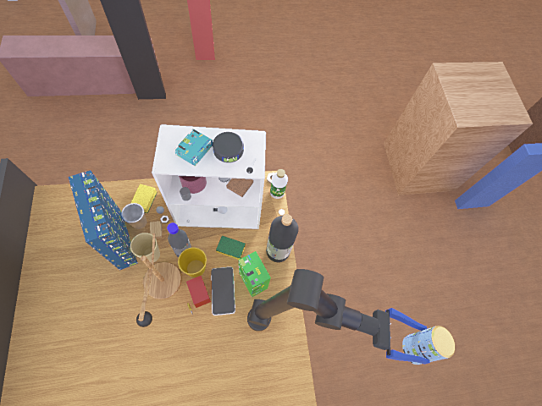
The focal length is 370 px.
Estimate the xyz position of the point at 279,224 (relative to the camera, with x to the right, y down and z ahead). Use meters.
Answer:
(0.024, 0.064, 1.094)

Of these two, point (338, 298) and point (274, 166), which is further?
point (274, 166)

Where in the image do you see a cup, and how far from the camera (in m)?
(134, 215), 1.343 m

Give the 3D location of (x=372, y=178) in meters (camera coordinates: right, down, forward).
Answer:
(0.689, -0.165, 2.474)

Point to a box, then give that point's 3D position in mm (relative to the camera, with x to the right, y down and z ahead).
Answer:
[253, 273], at (-53, 218, 1138)

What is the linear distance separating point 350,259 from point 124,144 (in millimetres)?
1624

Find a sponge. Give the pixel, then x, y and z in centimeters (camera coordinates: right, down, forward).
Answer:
(230,247), at (-14.2, 15.7, 131.4)

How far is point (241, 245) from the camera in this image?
1319 millimetres

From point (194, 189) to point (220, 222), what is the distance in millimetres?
239

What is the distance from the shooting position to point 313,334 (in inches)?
79.90

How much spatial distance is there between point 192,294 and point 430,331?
714mm

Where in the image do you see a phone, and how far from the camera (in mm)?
(223,291), 1265 mm

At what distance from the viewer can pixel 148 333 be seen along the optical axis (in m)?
1.203

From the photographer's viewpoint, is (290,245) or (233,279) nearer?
(290,245)

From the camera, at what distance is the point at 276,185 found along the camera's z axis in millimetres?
1339

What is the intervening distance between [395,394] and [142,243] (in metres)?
1.577

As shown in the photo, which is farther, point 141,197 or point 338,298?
point 141,197

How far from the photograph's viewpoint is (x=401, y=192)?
239.4 cm

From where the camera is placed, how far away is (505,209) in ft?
8.029

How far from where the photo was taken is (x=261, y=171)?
102.4 centimetres

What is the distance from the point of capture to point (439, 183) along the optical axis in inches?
91.56
